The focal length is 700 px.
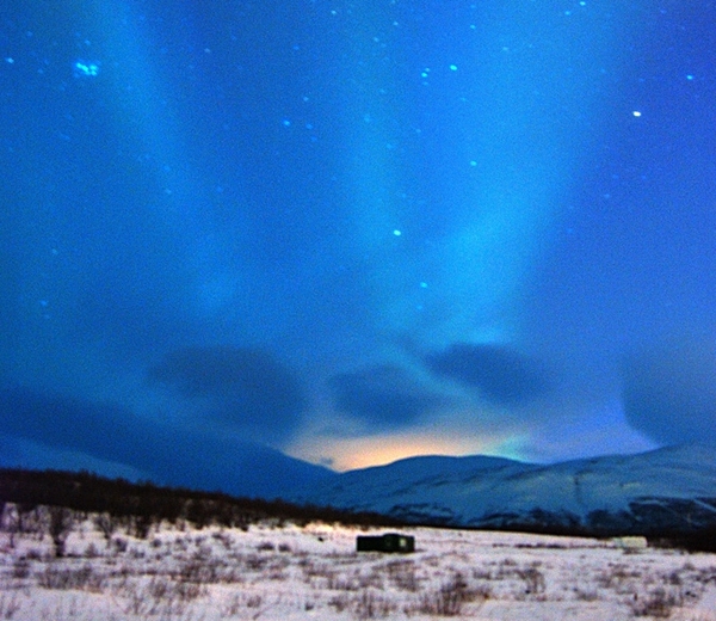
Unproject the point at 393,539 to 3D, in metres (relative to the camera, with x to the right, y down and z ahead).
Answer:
(1.47, 9.51, 29.16)

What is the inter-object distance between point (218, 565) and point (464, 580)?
267 inches

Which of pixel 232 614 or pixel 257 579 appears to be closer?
pixel 232 614

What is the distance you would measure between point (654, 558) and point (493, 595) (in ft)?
65.8

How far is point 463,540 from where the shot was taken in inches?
1948

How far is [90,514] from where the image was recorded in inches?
1181

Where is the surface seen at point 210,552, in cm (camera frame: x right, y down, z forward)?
(-522, 856, 2481)

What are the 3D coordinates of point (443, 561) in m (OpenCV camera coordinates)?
(2.94, 8.65, 24.12)

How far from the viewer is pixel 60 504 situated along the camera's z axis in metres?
30.1

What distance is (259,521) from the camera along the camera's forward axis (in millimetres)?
41844

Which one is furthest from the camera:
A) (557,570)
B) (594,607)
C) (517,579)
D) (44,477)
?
(44,477)

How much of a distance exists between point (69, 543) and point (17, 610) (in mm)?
15057

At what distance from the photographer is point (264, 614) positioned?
34.2 ft

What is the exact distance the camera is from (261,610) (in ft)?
35.3

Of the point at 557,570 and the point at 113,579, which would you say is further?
the point at 557,570

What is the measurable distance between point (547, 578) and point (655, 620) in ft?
26.8

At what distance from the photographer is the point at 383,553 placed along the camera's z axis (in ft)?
93.2

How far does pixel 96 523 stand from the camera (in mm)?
28062

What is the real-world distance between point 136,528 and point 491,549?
18.3 m

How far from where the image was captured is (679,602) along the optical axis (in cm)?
1257

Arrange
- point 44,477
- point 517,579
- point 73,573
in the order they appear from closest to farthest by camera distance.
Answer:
point 73,573, point 517,579, point 44,477

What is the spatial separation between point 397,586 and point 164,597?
551 centimetres

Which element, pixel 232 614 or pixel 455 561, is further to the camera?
pixel 455 561
